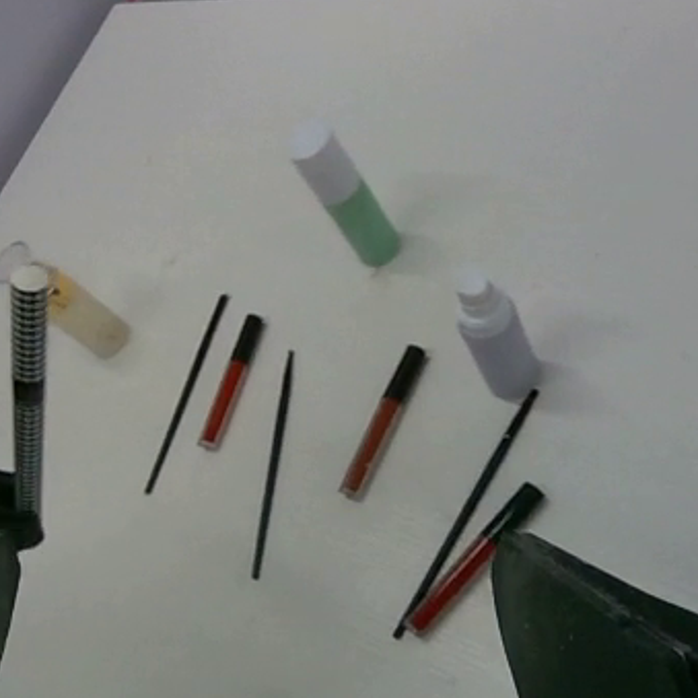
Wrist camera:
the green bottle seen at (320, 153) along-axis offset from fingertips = 34.8 centimeters
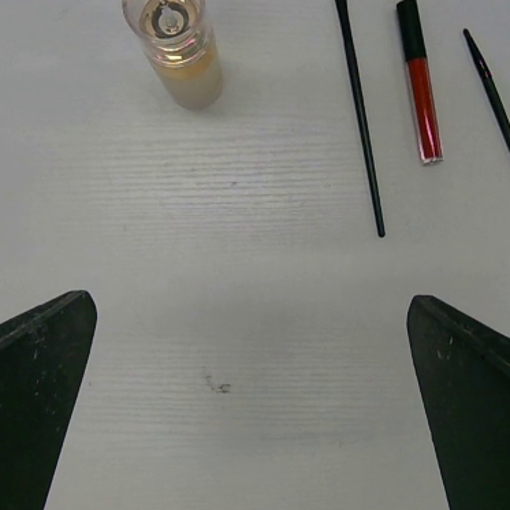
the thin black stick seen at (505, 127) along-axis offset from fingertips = 19.2 centimeters
